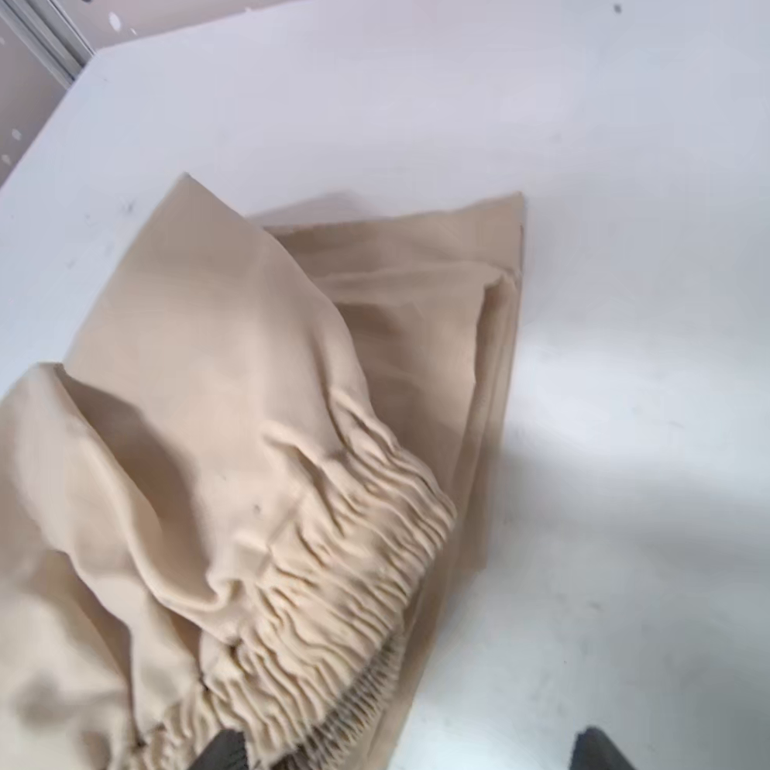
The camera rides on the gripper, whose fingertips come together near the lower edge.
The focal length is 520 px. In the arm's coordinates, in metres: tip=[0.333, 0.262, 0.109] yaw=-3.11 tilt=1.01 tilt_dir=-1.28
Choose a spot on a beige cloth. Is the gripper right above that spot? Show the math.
Beige cloth: pixel (161, 574)
Where the gripper would land: (513, 751)
Error right in the image ≈ -0.093 m
Error up in the image ≈ 0.047 m
Image right, in the arm's axes = (cos(yaw), sin(yaw)) = (cos(-3.11), sin(-3.11)) = (-1.000, -0.032)
Image up, in the arm's axes = (-sin(yaw), cos(yaw)) = (0.032, -1.000)
Move = error right × image right + error up × image up = -0.093 × (-1.000, -0.032) + 0.047 × (0.032, -1.000) = (0.095, -0.044) m
New position = tip + move = (0.333, 0.262) + (0.095, -0.044) = (0.428, 0.218) m
Length of the move = √(0.095² + (-0.044)²) = 0.105 m
Lined up (within 0.02 m)? 0.105 ≥ 0.02, so no
